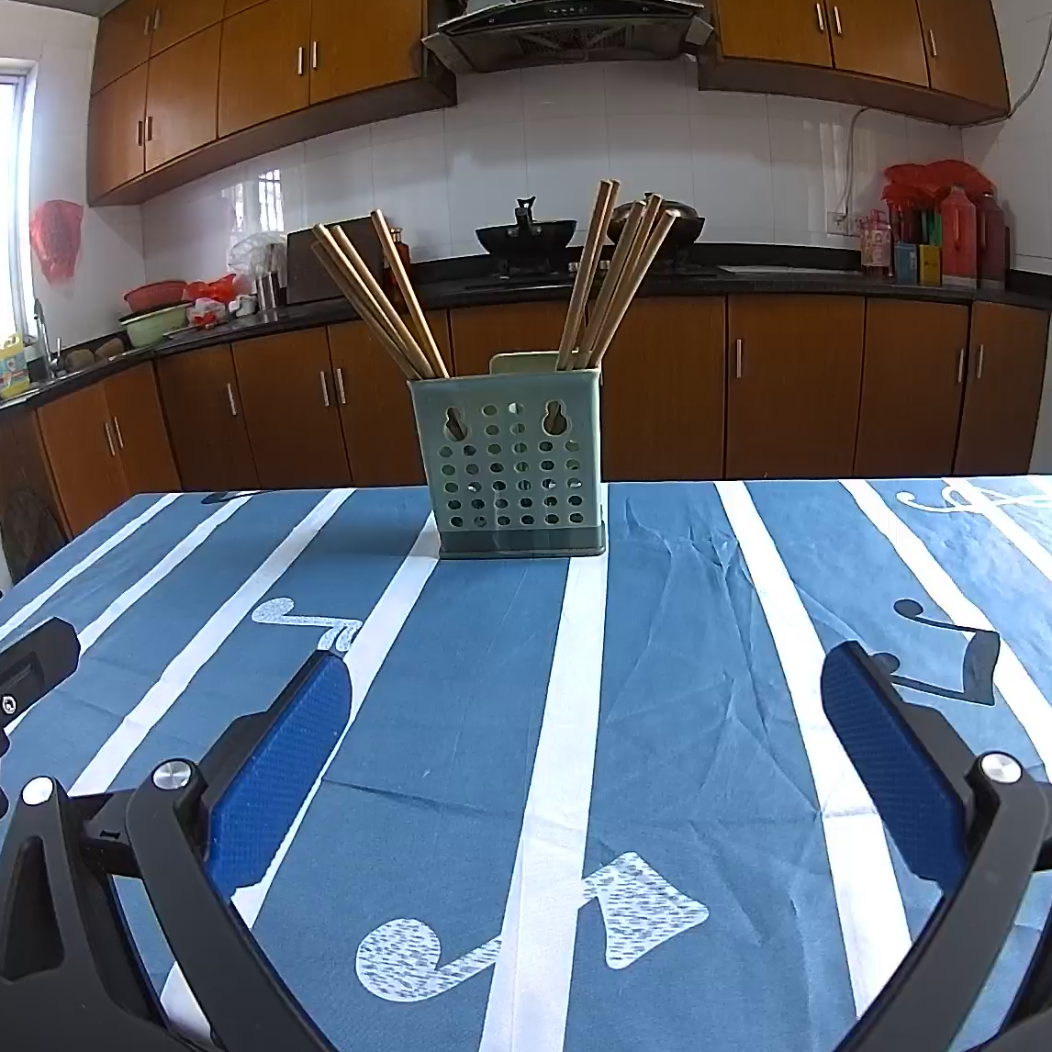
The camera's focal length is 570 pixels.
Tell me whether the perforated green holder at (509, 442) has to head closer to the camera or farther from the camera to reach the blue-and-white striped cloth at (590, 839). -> closer
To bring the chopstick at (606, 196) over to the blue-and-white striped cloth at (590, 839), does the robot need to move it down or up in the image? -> down
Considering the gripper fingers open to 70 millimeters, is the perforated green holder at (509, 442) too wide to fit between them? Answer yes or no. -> Yes.
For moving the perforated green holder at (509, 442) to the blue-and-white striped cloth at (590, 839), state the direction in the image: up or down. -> down
